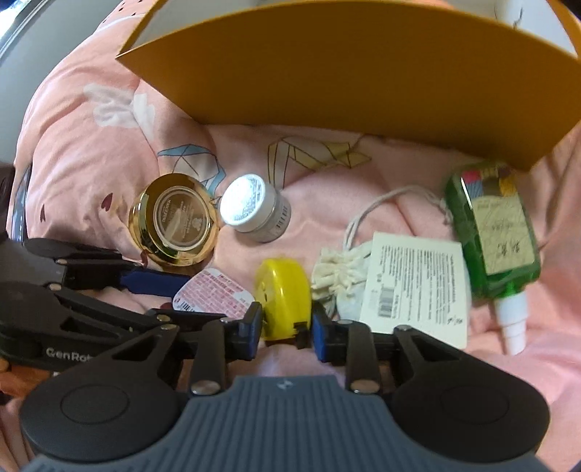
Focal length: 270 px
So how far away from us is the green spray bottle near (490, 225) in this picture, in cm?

11.7 cm

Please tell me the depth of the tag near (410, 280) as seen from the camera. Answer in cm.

12.9 cm

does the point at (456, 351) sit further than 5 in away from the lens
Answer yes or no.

no

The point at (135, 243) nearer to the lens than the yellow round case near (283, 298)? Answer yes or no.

no

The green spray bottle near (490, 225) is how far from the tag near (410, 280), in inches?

2.2 in

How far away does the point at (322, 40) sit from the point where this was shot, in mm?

99 mm

